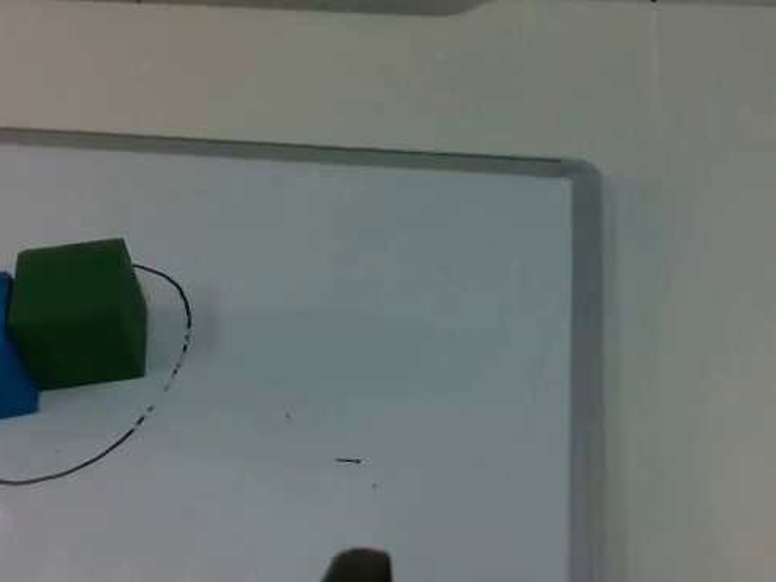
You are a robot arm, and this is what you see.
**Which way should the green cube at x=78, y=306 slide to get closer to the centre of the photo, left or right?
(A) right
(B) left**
(A)

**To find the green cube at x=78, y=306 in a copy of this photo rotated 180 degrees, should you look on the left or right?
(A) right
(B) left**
(A)

